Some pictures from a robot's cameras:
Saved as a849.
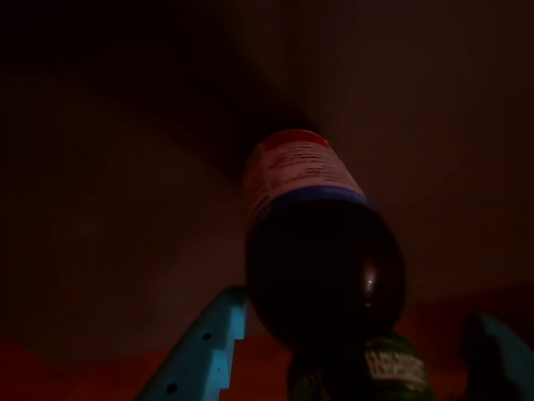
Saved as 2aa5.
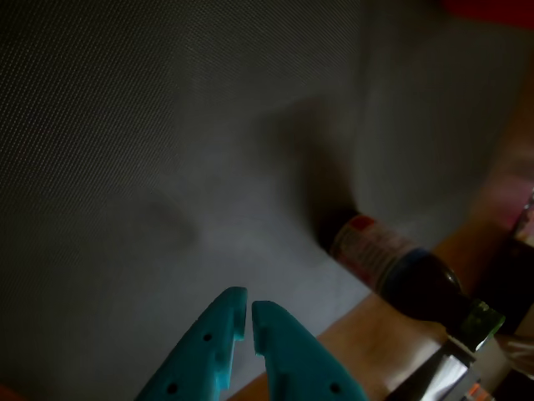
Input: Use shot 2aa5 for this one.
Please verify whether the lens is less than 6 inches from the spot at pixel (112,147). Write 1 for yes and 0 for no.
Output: 1
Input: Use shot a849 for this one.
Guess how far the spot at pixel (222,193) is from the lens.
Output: 6.6 inches
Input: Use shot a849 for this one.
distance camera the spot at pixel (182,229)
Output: 7.2 inches
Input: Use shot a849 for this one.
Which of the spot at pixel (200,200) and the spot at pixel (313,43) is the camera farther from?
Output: the spot at pixel (200,200)
